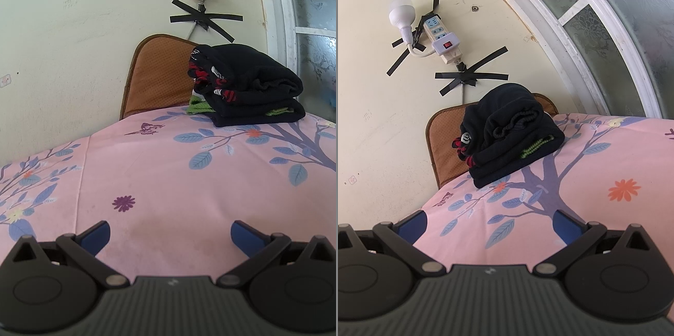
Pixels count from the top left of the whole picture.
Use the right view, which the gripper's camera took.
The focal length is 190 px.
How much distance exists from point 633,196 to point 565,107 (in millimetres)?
509

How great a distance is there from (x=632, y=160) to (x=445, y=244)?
0.27 m

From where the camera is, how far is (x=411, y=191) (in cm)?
56.5

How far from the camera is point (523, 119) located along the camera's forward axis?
0.36 m

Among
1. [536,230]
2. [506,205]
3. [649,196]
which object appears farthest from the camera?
[506,205]

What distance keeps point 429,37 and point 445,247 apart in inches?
21.57

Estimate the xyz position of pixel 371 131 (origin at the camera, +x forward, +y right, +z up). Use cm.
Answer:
(48.8, -42.3, 11.6)

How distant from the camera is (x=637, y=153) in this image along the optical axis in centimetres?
19.0

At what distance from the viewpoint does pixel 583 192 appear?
197mm

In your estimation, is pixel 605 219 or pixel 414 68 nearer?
pixel 605 219

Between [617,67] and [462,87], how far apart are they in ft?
1.43

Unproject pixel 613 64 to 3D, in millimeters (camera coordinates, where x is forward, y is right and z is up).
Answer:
(351, 257, 240)

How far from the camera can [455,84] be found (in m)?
0.53

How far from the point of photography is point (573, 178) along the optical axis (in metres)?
0.23

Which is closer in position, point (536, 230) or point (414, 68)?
point (536, 230)

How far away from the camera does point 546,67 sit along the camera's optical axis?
21.87 inches

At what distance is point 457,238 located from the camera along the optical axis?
9.98 inches
